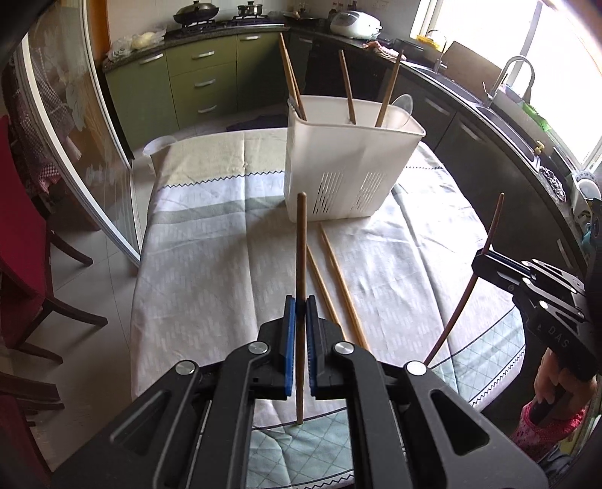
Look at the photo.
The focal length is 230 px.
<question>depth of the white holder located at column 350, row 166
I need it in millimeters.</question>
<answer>231 mm from the camera.</answer>
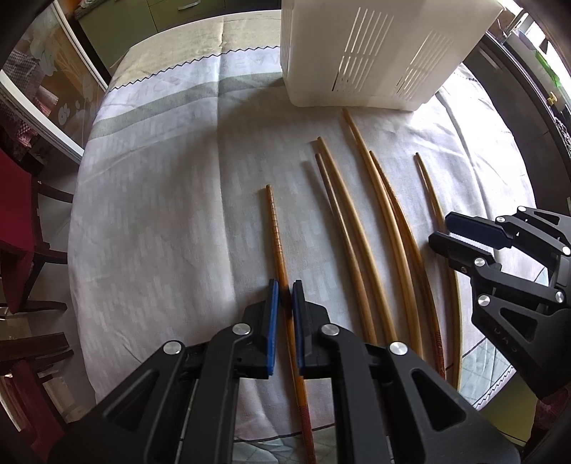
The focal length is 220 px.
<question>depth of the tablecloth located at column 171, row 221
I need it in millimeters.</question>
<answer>133 mm from the camera.</answer>
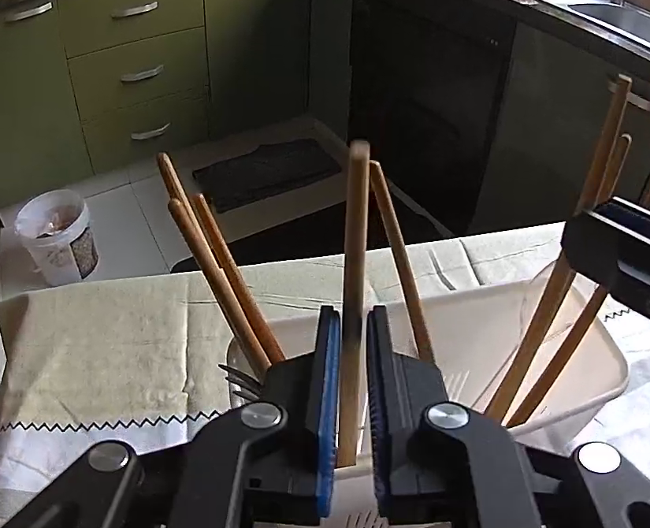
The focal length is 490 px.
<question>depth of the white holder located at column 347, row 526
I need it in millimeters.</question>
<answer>201 mm from the camera.</answer>
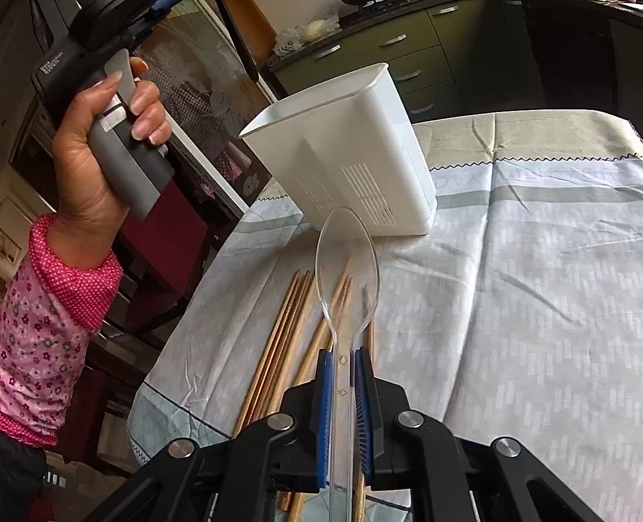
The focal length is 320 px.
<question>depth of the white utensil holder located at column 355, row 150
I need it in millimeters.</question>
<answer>240 mm from the camera.</answer>
